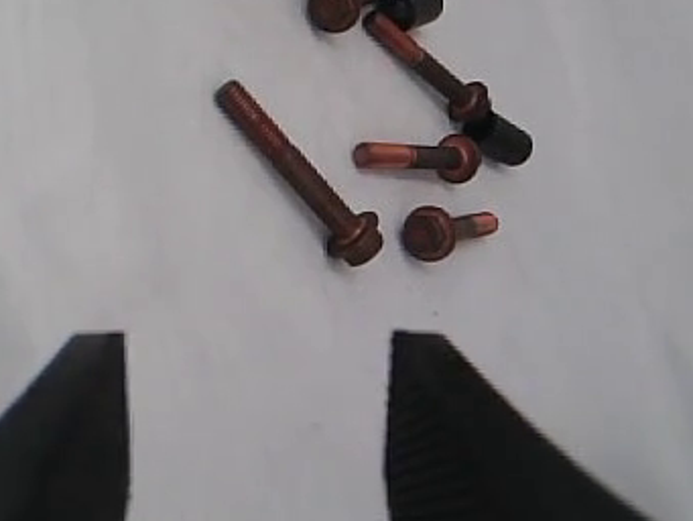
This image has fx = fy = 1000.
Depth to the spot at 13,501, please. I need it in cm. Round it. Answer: 8 centimeters
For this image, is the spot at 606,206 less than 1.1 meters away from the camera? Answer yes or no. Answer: yes
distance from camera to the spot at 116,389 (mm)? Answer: 108 millimeters
